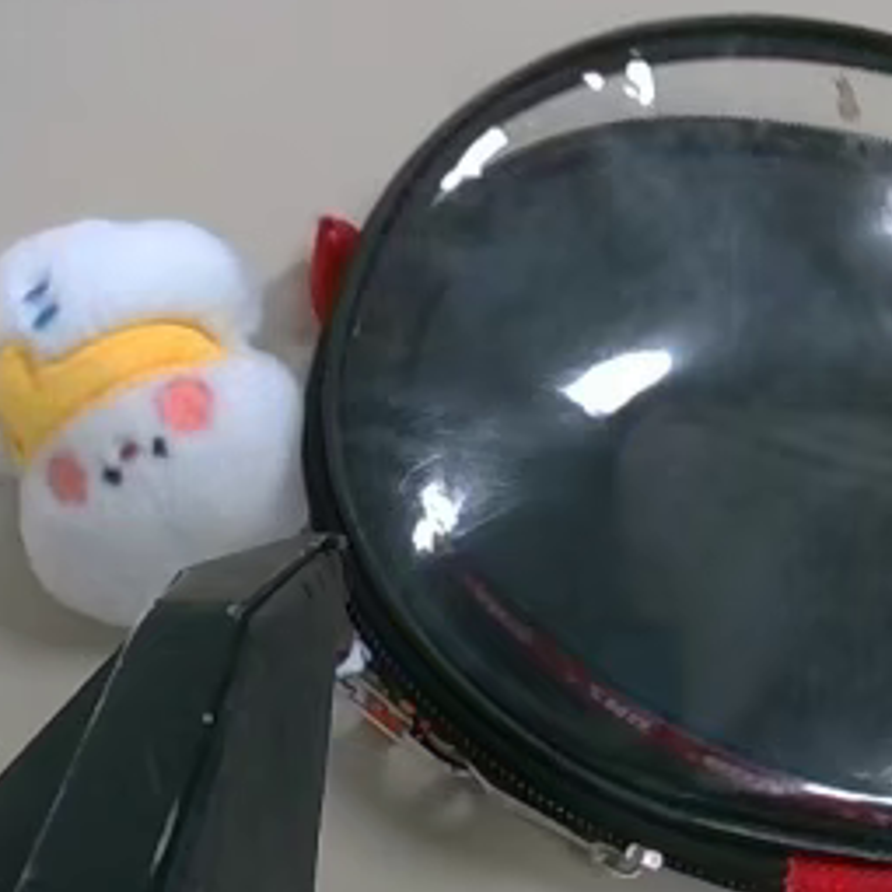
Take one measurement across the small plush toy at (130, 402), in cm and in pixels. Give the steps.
Physical span ≈ 4.4 cm
Opposite edges: (4, 475), (256, 330)
Apparent span = √((256 − 4)² + (475 − 330)²) = 291 px
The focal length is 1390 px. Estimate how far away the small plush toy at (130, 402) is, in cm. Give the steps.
Depth = focal length × physical span ÷ apparent span = 1390 × 4.4 ÷ 291 = 21.0 cm
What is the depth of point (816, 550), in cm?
22.3
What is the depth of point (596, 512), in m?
0.222
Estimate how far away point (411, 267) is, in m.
0.236
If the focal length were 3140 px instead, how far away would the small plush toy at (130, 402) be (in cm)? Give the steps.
Depth = focal length × physical span ÷ apparent span = 3140 × 4.4 ÷ 291 = 47.5 cm
